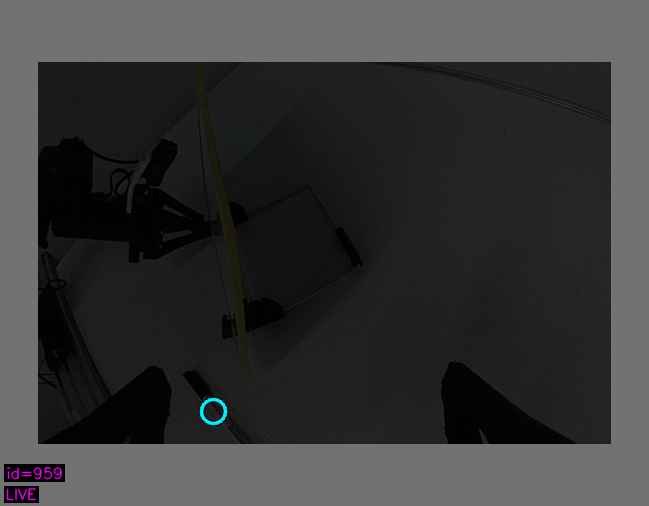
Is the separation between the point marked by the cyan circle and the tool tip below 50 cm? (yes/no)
Yes.
